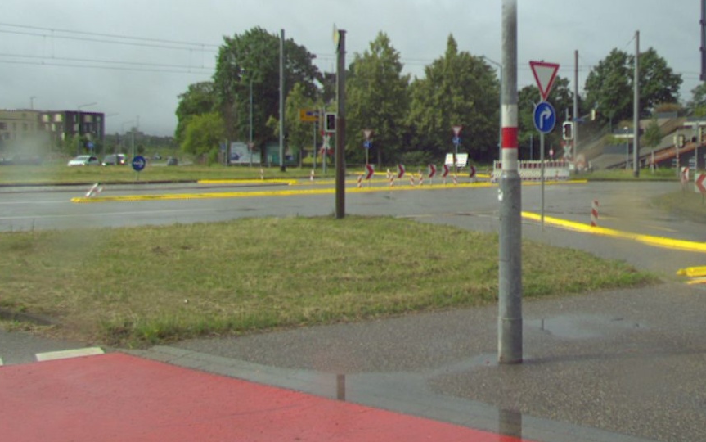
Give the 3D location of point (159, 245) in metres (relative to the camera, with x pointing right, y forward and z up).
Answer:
(-2.70, 11.89, -0.31)

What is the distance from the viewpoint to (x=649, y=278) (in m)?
8.82

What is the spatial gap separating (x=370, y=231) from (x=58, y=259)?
4640 millimetres

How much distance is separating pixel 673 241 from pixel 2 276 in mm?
9909

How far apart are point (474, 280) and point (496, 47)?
3.49 metres

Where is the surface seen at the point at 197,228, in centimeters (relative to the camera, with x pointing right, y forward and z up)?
(-259, 1411, -12)

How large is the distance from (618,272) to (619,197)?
684 centimetres

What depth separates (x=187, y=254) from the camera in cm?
1097

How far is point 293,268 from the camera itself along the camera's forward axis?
9.49 m

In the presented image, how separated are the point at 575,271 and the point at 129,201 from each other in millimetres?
16905

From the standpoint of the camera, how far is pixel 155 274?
8977mm

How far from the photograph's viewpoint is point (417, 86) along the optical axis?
77.4m

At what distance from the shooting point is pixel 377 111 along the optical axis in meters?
77.6

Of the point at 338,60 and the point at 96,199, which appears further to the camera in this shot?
the point at 96,199

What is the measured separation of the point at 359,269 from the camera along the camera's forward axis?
9.09 m

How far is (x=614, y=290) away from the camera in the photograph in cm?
840

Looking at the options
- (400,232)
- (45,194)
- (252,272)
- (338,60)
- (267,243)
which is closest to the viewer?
(252,272)

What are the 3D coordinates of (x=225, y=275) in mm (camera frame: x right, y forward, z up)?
(-1332, 8879, -550)

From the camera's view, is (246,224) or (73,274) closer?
(73,274)

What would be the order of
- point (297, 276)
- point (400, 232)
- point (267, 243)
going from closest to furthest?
point (297, 276) → point (267, 243) → point (400, 232)

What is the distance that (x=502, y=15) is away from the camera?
5.48 meters

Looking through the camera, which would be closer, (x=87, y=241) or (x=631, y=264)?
(x=631, y=264)

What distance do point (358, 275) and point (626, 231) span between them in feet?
27.8
